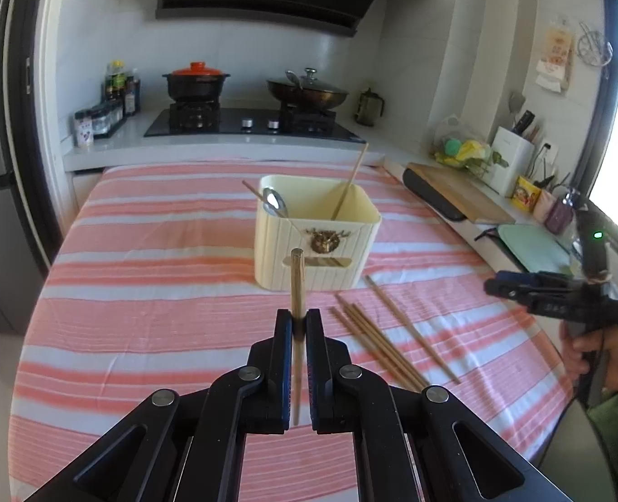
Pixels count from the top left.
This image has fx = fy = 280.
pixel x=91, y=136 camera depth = 59.0cm
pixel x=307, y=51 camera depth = 107.4cm
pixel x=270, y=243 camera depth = 35.1cm
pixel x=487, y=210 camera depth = 63.9cm
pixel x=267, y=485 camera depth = 19.4cm
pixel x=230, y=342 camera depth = 31.9cm
